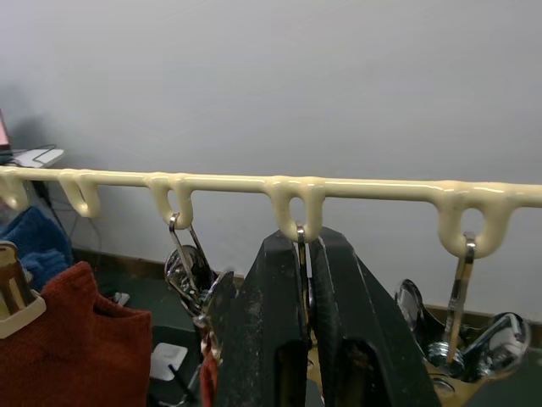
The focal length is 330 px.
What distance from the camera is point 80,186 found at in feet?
0.380

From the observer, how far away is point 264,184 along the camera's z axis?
9.2 cm

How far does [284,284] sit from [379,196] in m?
0.036

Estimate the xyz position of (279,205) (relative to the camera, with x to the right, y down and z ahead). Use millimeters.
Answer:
(2, 1, 90)

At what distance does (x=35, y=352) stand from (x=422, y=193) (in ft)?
0.467

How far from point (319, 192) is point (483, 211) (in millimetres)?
41

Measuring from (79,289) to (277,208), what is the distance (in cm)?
9.4

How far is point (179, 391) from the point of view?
0.870m

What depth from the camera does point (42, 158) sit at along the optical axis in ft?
2.954

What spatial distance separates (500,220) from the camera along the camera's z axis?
0.263 ft

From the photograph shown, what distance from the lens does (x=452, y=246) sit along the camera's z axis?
0.086 metres

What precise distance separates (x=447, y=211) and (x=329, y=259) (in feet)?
0.109

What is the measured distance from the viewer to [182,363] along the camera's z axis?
0.911 m

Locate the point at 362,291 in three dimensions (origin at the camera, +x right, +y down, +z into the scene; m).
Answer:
(0.019, 0.018, 0.067)

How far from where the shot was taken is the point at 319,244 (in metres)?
0.084

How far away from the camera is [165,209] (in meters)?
0.116

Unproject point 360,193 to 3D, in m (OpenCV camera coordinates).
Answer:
(0.023, -0.002, 0.087)

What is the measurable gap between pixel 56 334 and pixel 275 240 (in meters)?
0.101
